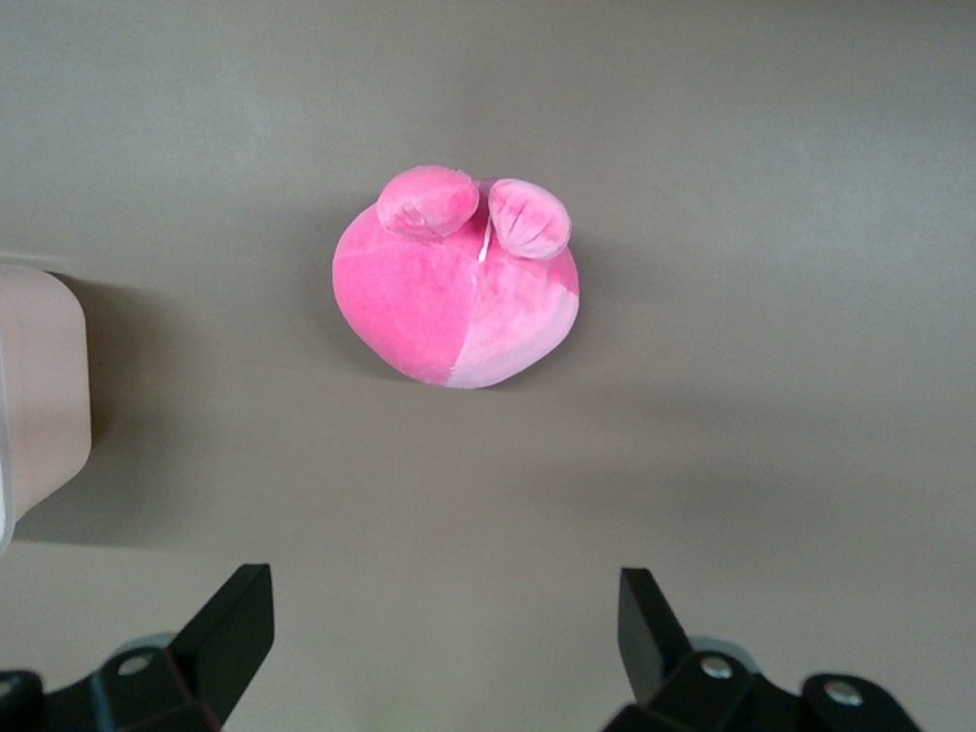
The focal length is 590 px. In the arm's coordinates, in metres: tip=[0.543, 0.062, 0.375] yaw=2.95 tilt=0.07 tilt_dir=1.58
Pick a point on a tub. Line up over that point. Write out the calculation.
Tub: pixel (38, 397)
Where the gripper would land: (467, 382)
Error right in the picture ≈ -0.320 m
Error up in the picture ≈ -0.008 m
Picture right, in the arm's axes = (cos(yaw), sin(yaw)) = (cos(2.95), sin(2.95)) = (-0.982, 0.190)
Picture up, in the arm's axes = (-sin(yaw), cos(yaw)) = (-0.190, -0.982)
Move = error right · picture right + error up · picture up = -0.320 · (-0.982, 0.190) + (-0.008) · (-0.190, -0.982) = (0.316, -0.053) m
New position = tip + move = (0.543, 0.062) + (0.316, -0.053) = (0.859, 0.009) m
Length of the move = √(0.316² + (-0.053)²) = 0.320 m
Lined up already (within 0.02 m)? 0.320 ≥ 0.02, so no
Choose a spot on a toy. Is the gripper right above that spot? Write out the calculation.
Toy: pixel (459, 298)
Where the gripper would land: (467, 382)
Error right in the picture ≈ -0.003 m
Error up in the picture ≈ 0.064 m
Picture right, in the arm's axes = (cos(yaw), sin(yaw)) = (cos(2.95), sin(2.95)) = (-0.982, 0.190)
Picture up, in the arm's axes = (-sin(yaw), cos(yaw)) = (-0.190, -0.982)
Move = error right · picture right + error up · picture up = -0.003 · (-0.982, 0.190) + 0.064 · (-0.190, -0.982) = (-0.009, -0.063) m
New position = tip + move = (0.543, 0.062) + (-0.009, -0.063) = (0.534, -0.001) m
Length of the move = √((-0.009)² + (-0.063)²) = 0.064 m
Lined up (within 0.02 m)? 0.064 ≥ 0.02, so no
